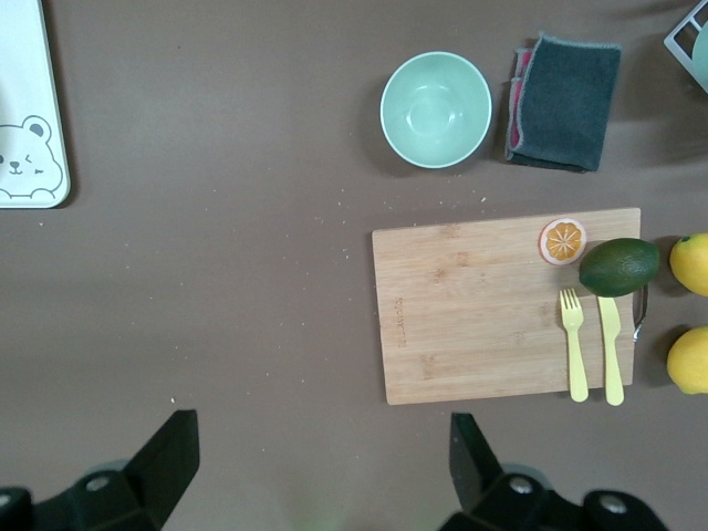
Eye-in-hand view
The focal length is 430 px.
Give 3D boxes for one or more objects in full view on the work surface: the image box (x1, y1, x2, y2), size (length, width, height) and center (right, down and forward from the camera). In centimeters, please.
folded cloth: [506, 34, 621, 171]; [14.0, 11.4, 3.7]; [23.6, -18.4, 48.6] cm
mint green bowl: [381, 52, 492, 168]; [11.7, 11.6, 5.1]; [9.0, -17.3, 48.6] cm

